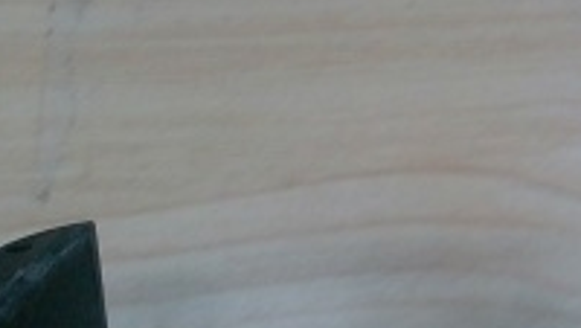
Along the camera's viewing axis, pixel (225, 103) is 15.9 centimetres out.
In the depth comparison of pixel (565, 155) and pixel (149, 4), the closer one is pixel (565, 155).
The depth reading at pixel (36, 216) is 14.1 centimetres.
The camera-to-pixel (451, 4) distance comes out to 17.8 centimetres.
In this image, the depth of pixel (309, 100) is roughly 15.9 centimetres.
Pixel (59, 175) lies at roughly 14.8 centimetres from the camera.
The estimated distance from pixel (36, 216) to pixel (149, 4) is 7.1 centimetres.
